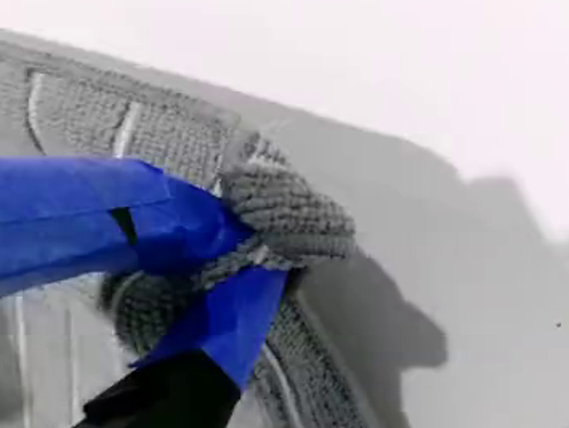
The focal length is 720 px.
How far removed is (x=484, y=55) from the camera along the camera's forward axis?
0.532 ft

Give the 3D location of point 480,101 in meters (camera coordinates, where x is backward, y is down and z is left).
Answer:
(-0.165, -0.026, -0.046)

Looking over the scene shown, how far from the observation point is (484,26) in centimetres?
16.0

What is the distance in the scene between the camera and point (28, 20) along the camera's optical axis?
0.733ft

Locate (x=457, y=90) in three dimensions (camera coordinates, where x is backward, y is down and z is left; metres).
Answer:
(-0.167, -0.029, -0.041)

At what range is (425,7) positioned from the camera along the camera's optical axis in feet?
0.546

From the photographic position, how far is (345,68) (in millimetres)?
180

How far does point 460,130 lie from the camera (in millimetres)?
169

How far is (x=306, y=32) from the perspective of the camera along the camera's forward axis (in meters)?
0.183

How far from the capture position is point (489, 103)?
6.47 inches

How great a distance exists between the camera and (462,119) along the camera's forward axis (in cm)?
16.8
